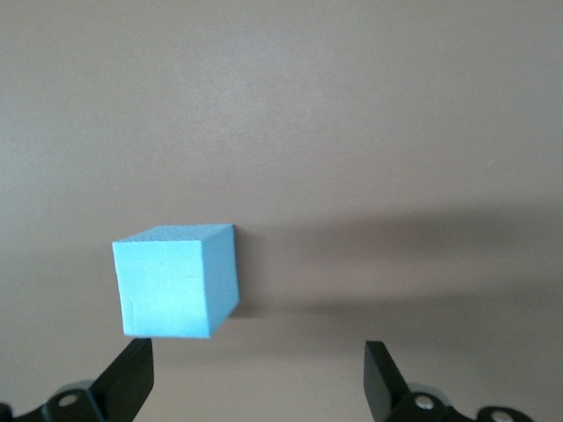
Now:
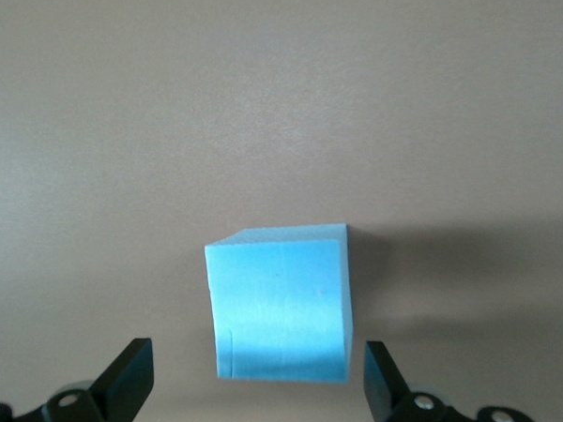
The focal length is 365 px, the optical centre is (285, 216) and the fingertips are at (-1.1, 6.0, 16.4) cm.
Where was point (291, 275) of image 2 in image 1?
[171, 264]
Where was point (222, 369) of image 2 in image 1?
[127, 329]
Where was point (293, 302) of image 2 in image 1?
[172, 283]
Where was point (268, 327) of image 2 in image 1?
[157, 300]
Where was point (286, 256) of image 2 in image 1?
[167, 251]
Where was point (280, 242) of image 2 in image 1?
[163, 241]
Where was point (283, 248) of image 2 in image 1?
[165, 245]
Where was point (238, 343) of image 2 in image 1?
[137, 311]
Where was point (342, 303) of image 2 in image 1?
[206, 284]
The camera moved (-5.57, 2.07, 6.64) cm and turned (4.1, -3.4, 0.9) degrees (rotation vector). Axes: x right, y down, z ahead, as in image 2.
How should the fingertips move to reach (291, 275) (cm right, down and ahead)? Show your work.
Match in image 1: (171, 264)
Lens distortion: small
With the camera's turn undone = (171, 264) rotated by (-4.1, 3.4, -0.9) degrees = (194, 291)
Disparity in x = 194 - 291 = -97 px
Pixels from centre = 194 - 285 = -91 px
Depth = (focal length * move right - pixels from centre * move ahead) / disparity = (365 * (-5.57) - (-91) * 6.64) / (-97) = (-2033.05 - (-604.24)) / (-97) = -1428.81 / (-97) = 14.7 cm
Right of the camera = (x - centre x) * depth / focal length = (291 - 285) * 14.7 / 365 = 0.2 cm
Down from the camera = (y - centre y) * depth / focal length = (275 - 216) * 14.7 / 365 = 2.4 cm
From the fingertips = (right, down, depth) - fingertips = (0.2, 2.4, 14.7) - (-1.1, 6.0, 16.4) = (1.3, -3.6, -1.7) cm
If I closed now, would that point be between the fingertips? no
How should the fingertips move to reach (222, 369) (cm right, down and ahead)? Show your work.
Match in image 1: (127, 329)
Lens distortion: small
With the camera's turn undone = (127, 329) rotated by (-4.1, 3.4, -0.9) degrees = (151, 358)
Disparity in x = 151 - 222 = -71 px
Pixels from centre = 151 - 285 = -134 px
Depth = (focal length * move right - pixels from centre * move ahead) / disparity = (365 * (-5.57) - (-134) * 6.64) / (-71) = (-2033.05 - (-889.76)) / (-71) = -1143.29 / (-71) = 16.1 cm
Right of the camera ~ -2.8 cm
Down from the camera ~ 6.9 cm
From the fingertips = (right, down, depth) - fingertips = (-2.8, 6.9, 16.1) - (-1.1, 6.0, 16.4) = (-1.7, 0.9, -0.3) cm
If I closed now, would that point be between the fingertips? yes
